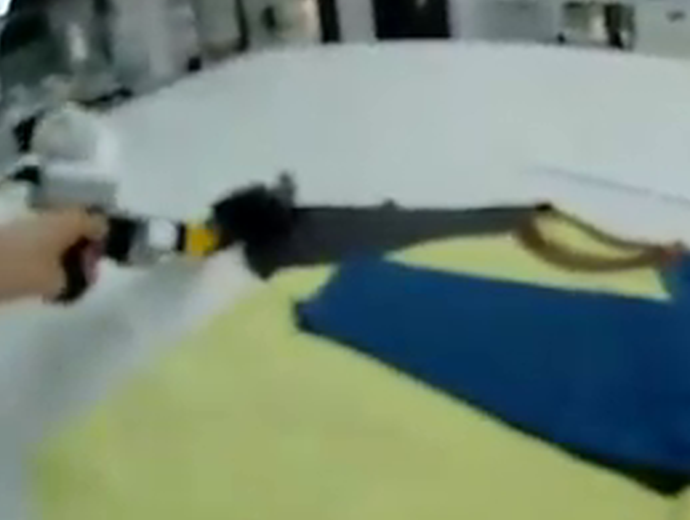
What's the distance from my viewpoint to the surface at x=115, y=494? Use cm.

~29.4cm

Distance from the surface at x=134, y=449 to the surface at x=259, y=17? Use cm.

~645.8cm

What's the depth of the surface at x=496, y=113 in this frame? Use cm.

~72.7cm

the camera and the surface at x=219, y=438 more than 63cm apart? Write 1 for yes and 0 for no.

0

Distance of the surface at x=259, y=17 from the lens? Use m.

~6.037m

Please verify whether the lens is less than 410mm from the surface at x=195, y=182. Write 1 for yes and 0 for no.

0

